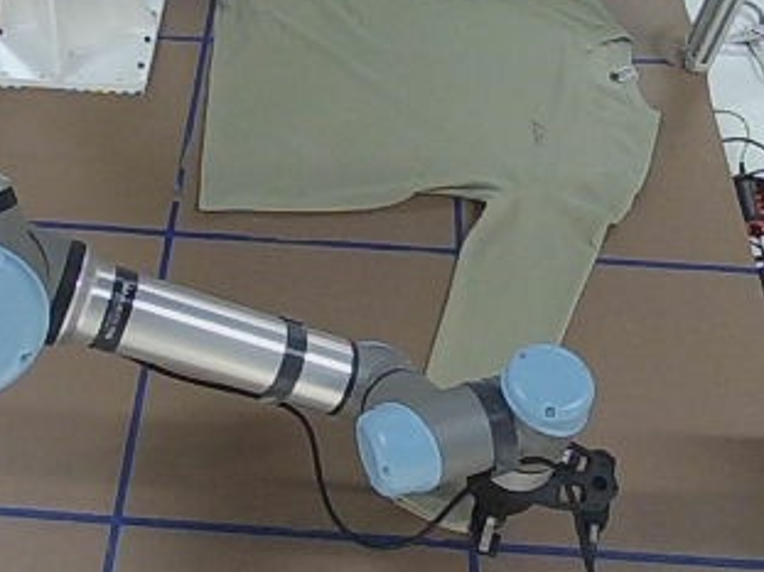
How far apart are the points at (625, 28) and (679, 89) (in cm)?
15.1
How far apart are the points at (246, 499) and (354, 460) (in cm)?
13.4
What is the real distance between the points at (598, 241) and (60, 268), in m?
0.780
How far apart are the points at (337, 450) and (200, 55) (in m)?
0.710
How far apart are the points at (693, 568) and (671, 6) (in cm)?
96.5
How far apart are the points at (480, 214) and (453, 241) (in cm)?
5.5
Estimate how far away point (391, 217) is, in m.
1.269
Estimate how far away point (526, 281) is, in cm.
120.9
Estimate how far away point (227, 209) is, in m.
1.269
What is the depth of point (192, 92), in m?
1.408
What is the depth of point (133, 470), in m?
1.057
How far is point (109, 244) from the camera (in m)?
1.246
